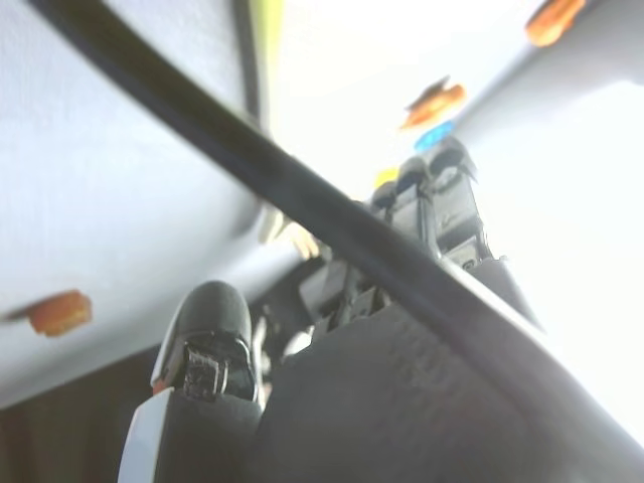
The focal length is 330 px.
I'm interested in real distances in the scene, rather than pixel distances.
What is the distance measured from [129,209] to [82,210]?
0.031m

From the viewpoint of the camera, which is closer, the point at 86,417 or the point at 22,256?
the point at 22,256

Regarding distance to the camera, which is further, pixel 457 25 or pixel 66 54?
pixel 457 25

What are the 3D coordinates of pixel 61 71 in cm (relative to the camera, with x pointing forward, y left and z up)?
(12.9, 11.3, 7.3)

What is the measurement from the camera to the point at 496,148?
17.93 inches

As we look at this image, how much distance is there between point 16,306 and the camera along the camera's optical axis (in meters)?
0.268

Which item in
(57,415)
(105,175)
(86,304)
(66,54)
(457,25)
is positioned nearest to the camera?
(66,54)

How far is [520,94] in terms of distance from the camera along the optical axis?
41.7cm

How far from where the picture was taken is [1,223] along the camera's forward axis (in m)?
0.181

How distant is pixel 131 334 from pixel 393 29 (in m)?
0.595

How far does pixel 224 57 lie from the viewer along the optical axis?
165mm

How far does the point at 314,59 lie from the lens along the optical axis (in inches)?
7.83

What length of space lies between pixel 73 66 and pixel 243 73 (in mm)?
78

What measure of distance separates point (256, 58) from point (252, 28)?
0.062 ft

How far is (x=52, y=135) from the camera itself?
152 mm

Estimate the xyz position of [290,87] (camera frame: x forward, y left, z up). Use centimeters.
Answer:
(20.9, 3.2, 10.5)

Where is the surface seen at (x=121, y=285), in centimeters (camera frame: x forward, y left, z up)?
(34.8, 23.5, -3.7)

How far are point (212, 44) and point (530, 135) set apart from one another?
42.0 cm

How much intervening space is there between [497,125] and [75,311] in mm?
526

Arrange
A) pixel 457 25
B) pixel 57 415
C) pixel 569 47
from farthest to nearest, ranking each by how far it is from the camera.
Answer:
1. pixel 57 415
2. pixel 569 47
3. pixel 457 25

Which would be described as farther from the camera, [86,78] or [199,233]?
[199,233]

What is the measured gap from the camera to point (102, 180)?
0.197 meters

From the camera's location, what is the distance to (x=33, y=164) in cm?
16.0
